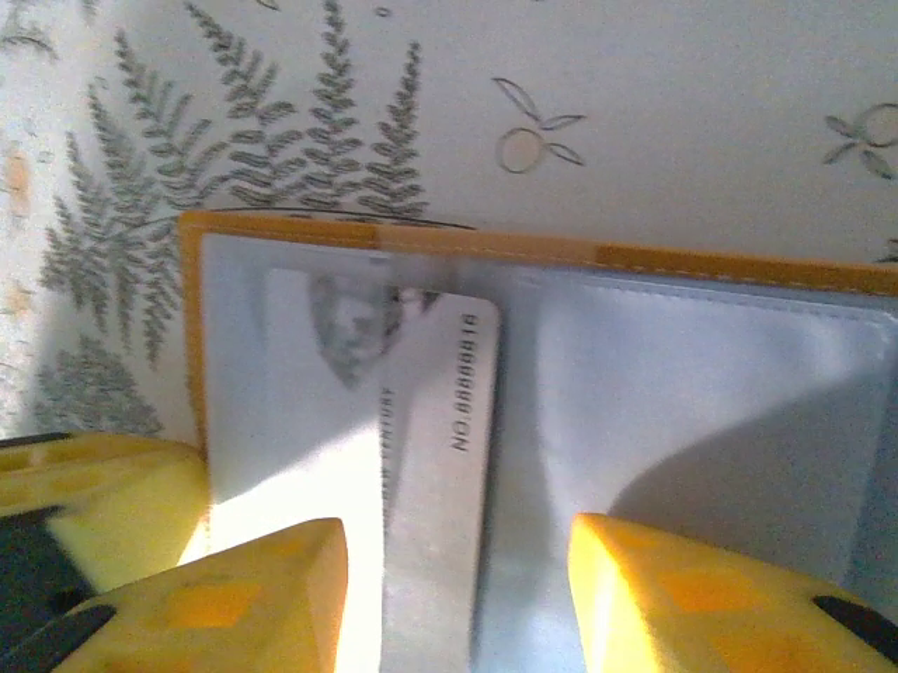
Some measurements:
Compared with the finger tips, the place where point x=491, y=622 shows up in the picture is lower.
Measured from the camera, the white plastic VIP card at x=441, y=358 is 101 millimetres away.
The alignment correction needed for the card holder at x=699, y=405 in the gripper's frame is 36 millimetres to the right and 27 millimetres up.
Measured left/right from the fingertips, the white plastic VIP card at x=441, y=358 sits 3 millimetres to the left.
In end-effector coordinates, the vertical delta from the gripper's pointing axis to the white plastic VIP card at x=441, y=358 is 25 millimetres up.
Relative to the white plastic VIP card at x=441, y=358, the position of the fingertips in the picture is lower.
